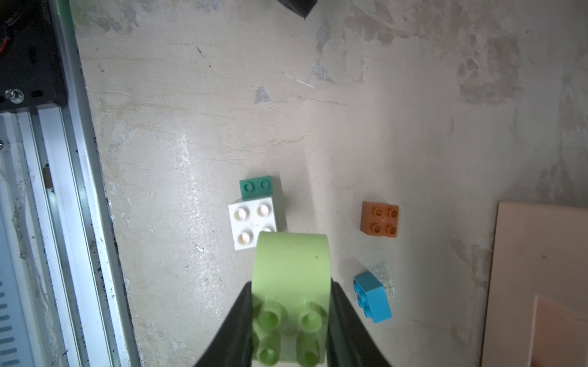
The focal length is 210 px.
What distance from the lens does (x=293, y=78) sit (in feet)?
0.745

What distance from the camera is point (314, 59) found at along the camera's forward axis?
0.229 meters

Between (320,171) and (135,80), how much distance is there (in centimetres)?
21.3

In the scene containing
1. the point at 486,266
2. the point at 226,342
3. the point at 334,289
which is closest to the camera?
the point at 226,342

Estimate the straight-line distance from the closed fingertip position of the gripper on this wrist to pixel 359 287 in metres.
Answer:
0.155

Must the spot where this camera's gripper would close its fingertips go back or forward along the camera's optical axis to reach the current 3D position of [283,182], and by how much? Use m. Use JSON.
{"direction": "forward", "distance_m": 0.131}

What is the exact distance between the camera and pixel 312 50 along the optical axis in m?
0.228

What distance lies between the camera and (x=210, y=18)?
22.0 cm

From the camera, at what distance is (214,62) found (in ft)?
0.723

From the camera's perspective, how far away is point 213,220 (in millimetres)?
221

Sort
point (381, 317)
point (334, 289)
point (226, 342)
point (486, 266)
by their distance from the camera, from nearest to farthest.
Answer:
1. point (226, 342)
2. point (334, 289)
3. point (381, 317)
4. point (486, 266)

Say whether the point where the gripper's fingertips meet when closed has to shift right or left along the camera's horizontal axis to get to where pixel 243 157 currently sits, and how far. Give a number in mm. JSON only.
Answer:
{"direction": "left", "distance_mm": 51}

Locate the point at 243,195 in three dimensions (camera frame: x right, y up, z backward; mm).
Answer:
(-47, -13, -205)

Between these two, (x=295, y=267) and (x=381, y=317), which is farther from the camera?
(x=381, y=317)

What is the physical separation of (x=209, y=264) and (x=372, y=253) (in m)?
0.181

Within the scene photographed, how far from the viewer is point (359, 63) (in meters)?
0.232

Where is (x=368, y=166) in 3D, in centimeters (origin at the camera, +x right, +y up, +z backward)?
(8.8, 1.6, -23.4)

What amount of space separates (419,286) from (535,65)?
285mm

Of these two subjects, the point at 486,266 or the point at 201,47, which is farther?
the point at 486,266

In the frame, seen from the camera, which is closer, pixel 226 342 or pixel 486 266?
pixel 226 342

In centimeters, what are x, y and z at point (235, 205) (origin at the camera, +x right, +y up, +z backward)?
(-3.9, -1.6, -14.7)

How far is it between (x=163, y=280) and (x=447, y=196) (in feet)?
1.079

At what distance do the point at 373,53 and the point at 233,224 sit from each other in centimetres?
22.9

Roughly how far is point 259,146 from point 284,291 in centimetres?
16.6

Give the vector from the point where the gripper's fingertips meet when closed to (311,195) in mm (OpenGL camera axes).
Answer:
(23, 36, -134)

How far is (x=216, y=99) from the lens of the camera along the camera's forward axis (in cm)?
22.1

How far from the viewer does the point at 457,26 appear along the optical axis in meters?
0.240
